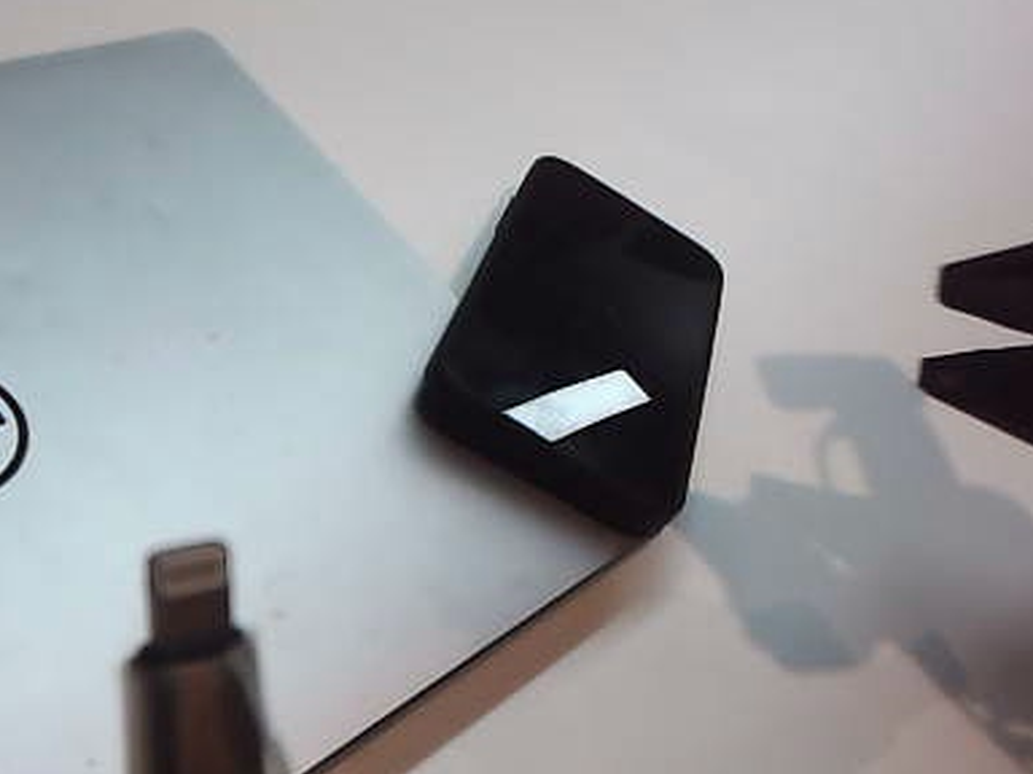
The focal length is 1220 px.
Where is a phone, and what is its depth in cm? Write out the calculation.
Position in the image: (568, 369)
Edge pixels: (470, 280), (700, 405)
Span in the image = sqrt((700 - 470)**2 + (405 - 280)**2) = 262 px
Physical span ~ 8.0 cm
Depth = focal length * physical span / span in the image = 1220 * 8.0 / 262 = 37.3 cm
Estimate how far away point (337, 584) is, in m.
0.29
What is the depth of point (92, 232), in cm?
33.8
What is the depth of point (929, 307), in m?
0.49
